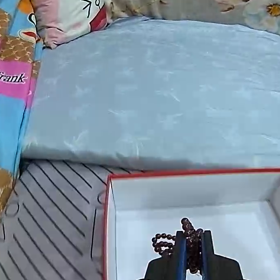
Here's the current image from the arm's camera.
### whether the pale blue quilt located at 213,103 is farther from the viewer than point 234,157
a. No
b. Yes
b

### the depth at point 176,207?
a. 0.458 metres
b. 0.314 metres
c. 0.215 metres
b

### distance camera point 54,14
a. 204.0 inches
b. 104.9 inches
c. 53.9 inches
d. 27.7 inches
d

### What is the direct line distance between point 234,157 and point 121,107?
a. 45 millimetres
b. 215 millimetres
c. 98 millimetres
b

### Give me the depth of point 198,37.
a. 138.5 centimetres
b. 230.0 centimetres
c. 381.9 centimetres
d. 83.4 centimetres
d

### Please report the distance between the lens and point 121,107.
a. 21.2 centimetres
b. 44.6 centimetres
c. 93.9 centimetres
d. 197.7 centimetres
b

